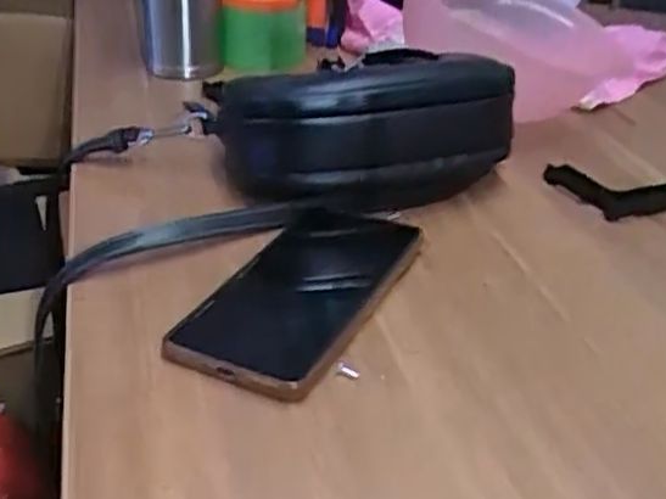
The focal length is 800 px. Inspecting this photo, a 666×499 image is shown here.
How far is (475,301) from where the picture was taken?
0.426m

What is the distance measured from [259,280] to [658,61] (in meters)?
0.531

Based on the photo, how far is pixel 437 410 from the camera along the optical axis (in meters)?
0.360

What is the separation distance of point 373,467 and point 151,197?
0.961ft

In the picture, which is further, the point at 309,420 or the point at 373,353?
the point at 373,353

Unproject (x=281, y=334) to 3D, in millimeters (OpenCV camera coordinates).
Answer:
(-36, 60, 567)

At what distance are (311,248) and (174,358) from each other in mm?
165

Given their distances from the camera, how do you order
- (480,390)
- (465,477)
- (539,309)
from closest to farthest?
(465,477) < (480,390) < (539,309)

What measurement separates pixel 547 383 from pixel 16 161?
4.027 feet

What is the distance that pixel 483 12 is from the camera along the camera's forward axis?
68.9cm

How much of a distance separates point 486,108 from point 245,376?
253 millimetres

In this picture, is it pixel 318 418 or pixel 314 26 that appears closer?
pixel 318 418

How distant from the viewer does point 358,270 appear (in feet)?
1.780

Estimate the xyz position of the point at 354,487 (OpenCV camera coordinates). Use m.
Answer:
(0.009, 0.094, 0.315)

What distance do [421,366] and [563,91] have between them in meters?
0.339

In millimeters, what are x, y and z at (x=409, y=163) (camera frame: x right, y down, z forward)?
(48, -54, 500)

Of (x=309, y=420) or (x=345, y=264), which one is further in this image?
(x=345, y=264)

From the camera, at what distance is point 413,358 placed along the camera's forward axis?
390 millimetres

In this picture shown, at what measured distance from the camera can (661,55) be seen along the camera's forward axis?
2.699 ft

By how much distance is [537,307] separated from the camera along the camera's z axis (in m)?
0.425

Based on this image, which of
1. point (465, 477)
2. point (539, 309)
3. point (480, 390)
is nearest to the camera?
point (465, 477)

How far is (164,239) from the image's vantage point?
1.511 ft

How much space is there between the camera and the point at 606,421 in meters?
0.359
